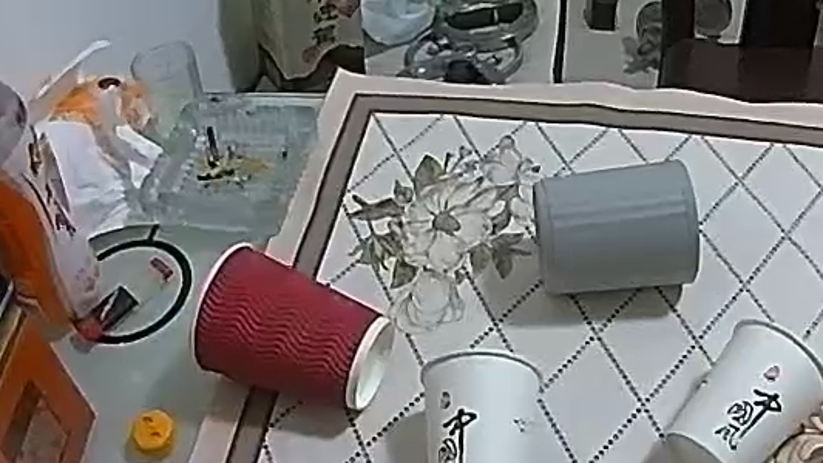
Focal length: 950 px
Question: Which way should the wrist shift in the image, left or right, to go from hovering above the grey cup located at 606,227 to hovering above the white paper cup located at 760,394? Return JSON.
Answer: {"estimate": "right"}

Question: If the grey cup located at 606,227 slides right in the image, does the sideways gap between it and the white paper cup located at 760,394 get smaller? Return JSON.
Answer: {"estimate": "yes"}

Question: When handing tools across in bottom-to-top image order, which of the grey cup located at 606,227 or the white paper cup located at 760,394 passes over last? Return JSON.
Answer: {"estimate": "the grey cup"}

